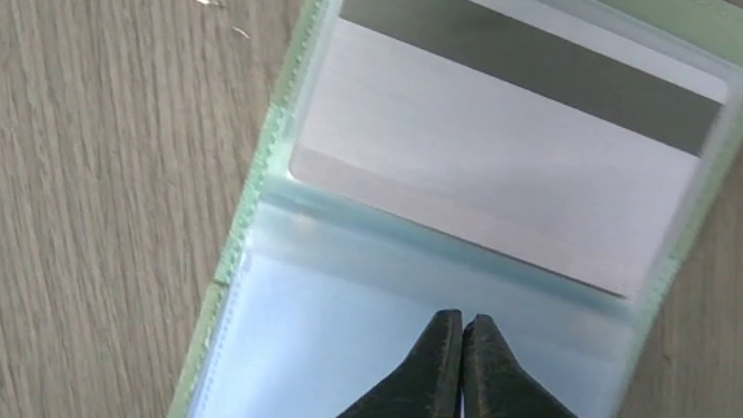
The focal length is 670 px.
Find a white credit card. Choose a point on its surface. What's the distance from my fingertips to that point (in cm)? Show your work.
Where the fingertips would meet: pixel (459, 328), depth ~ 14.9 cm
White credit card: pixel (511, 116), depth ~ 15.2 cm
Ahead = object depth - fingertip depth = 15.2 - 14.9 = 0.3 cm
Right of the fingertips ~ 1.2 cm
Down from the fingertips ~ -4.8 cm
Total distance = sqrt(ahead**2 + right**2 + down**2) = sqrt(0.3**2 + 1.2**2 + (-4.8)**2) = 5.0 cm
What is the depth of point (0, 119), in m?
0.147
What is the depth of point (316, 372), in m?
0.161
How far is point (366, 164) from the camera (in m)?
0.153
